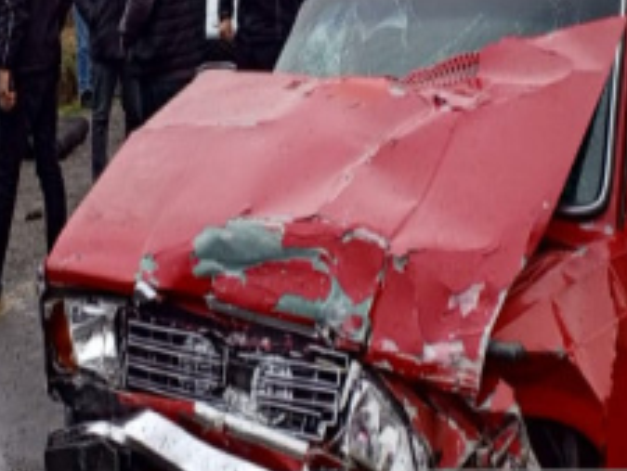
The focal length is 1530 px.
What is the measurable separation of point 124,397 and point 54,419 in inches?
114

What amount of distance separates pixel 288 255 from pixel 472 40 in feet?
4.00

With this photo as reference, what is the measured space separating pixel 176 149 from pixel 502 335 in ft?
3.95

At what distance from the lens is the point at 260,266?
347 centimetres

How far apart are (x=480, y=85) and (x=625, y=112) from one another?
1.24ft

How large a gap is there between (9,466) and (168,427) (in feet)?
8.24

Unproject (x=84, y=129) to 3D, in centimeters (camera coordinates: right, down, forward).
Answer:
(-193, -90, 1281)

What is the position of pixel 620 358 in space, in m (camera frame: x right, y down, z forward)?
(0.71, 0.29, 3.61)

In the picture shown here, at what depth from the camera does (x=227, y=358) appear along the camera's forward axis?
139 inches

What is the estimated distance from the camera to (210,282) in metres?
3.50

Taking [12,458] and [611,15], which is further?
[12,458]

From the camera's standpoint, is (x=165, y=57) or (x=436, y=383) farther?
(x=165, y=57)

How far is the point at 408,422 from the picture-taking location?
3.28m

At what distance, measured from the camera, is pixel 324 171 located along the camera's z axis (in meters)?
3.78

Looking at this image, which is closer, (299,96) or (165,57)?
(299,96)

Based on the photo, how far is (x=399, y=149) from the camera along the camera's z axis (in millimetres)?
3795

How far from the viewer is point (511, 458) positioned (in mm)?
3284

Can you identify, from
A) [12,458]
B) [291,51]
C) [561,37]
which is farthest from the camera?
[12,458]

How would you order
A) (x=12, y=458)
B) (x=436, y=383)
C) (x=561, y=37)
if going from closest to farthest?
(x=436, y=383), (x=561, y=37), (x=12, y=458)

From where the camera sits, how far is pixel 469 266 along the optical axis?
336cm

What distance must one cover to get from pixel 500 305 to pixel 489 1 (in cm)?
142

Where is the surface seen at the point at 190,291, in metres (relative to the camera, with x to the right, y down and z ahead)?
(-0.28, 0.13, 3.53)

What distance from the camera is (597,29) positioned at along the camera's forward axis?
4.08 m
